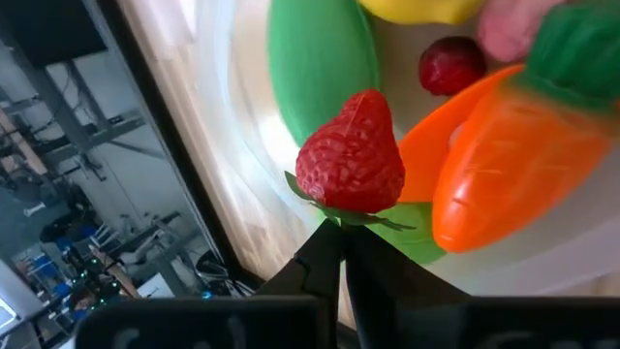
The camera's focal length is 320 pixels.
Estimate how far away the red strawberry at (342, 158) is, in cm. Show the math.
Real size ≈ 3.2 cm
Endpoints: (295, 170), (395, 145)
Apparent size = √((395 − 295)² + (170 − 145)²) = 103 px
Depth = focal length × real size / apparent size = 320 × 3.2 / 103 = 9.9 cm
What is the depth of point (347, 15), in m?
0.117
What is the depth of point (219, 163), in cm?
34.7
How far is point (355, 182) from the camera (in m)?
0.091
